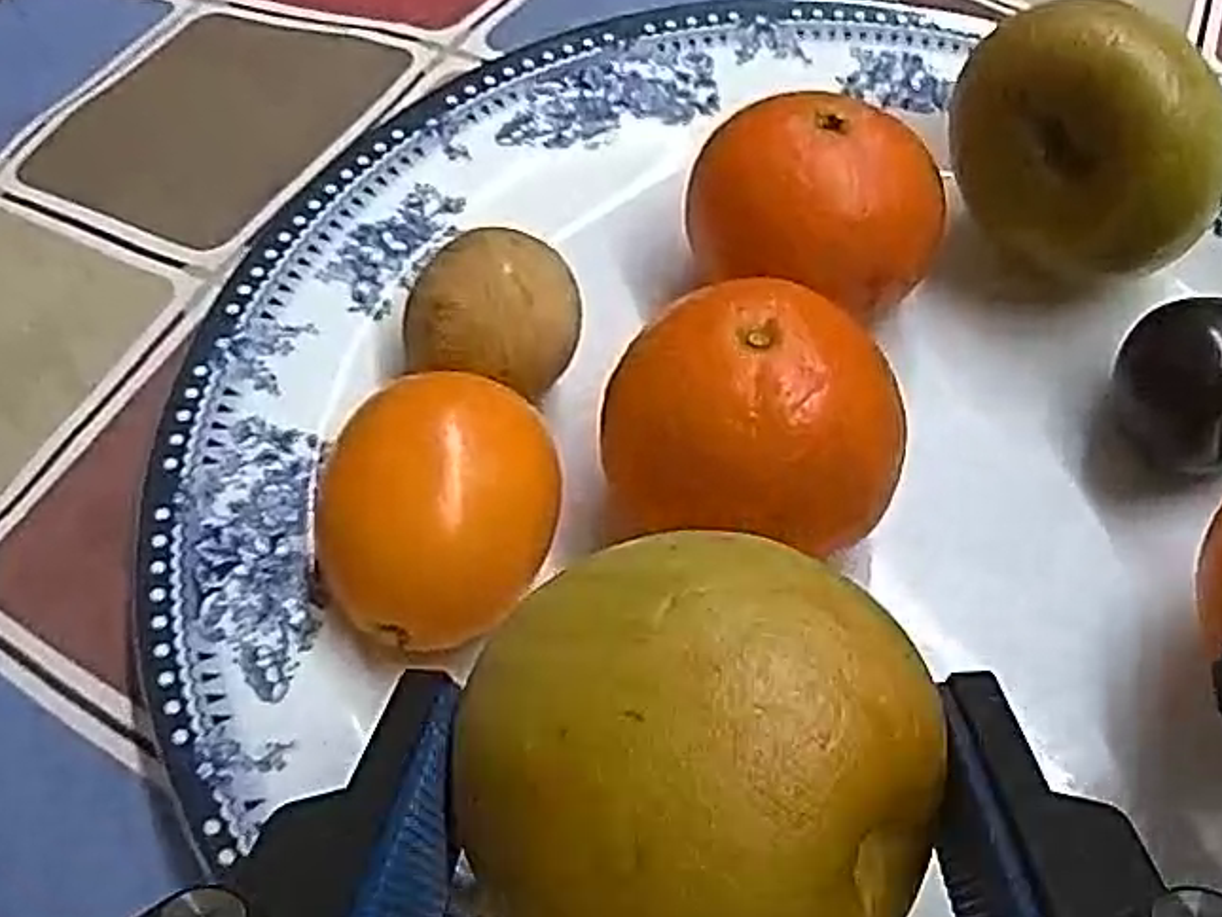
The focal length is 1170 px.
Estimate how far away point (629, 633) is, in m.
0.10
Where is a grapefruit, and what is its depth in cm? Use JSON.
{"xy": [698, 785], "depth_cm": 8.7}
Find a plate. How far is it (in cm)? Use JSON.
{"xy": [256, 482], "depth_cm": 15.8}
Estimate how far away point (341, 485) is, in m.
0.14
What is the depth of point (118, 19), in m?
0.26
